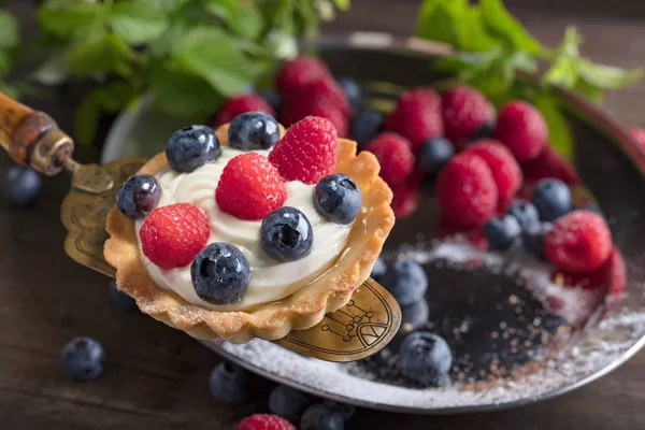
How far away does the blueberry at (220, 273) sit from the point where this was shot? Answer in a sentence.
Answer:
From the lens, the blueberry at (220, 273) is about 30.5 cm away.
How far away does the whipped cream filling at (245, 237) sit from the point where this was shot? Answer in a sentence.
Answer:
From the lens, the whipped cream filling at (245, 237) is about 32.0 cm away.
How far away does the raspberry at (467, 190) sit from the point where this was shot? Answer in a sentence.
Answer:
From the lens, the raspberry at (467, 190) is about 43.8 cm away.
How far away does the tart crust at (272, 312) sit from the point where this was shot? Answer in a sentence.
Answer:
From the lens, the tart crust at (272, 312) is about 31.3 cm away.
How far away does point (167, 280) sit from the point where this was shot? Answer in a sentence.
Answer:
From the lens, point (167, 280) is about 32.1 cm away.
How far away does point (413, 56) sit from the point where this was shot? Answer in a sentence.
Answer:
From the lens, point (413, 56) is about 49.7 cm away.
